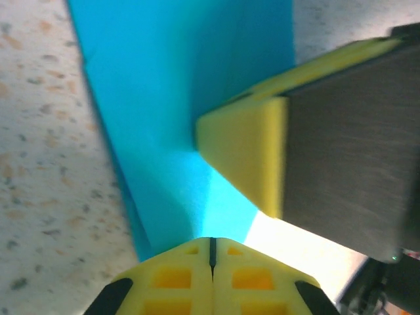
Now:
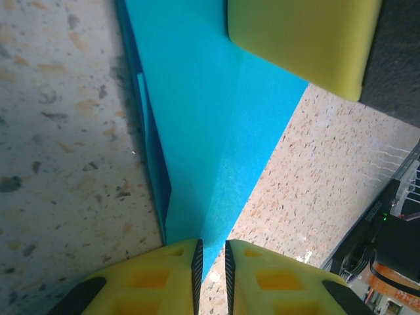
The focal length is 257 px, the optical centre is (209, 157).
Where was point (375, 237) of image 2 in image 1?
[387, 278]
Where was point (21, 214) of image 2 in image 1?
[26, 304]
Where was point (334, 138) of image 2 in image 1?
hidden
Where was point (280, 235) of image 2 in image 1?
hidden
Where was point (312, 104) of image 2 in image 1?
hidden
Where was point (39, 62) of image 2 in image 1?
[40, 201]
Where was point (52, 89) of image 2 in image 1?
[49, 215]
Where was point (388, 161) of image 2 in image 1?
hidden
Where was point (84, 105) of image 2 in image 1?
[73, 220]
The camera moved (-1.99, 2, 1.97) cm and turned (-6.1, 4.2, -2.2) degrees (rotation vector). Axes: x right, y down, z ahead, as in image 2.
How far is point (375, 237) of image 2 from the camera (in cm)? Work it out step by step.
Match in image 1: (387, 278)
Lens distortion: small
With the camera's turn undone = (387, 278) rotated by (6.1, -4.2, 2.2) degrees = (350, 247)
Disparity in x = 350 - 375 = -25 px
Pixels from centre = 350 - 209 = 141 px
Depth = (focal length * move right - pixels from centre * move ahead) / disparity = (257 * (-1.99) - 141 * 1.97) / (-25) = (-511.43 - 277.77) / (-25) = -789.2 / (-25) = 31.6 cm
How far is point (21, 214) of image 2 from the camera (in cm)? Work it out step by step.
Match in image 1: (26, 304)
Lens distortion: small
With the camera's turn undone = (26, 304) rotated by (6.1, -4.2, 2.2) degrees = (2, 269)
Disparity in y = 269 - 214 = 55 px
Pixels from centre = 269 - 157 = 112 px
Depth = (focal length * move down - pixels from centre * move ahead) / disparity = (257 * 2 - 112 * 1.97) / 55 = (514 - 220.64) / 55 = 293.36 / 55 = 5.3 cm
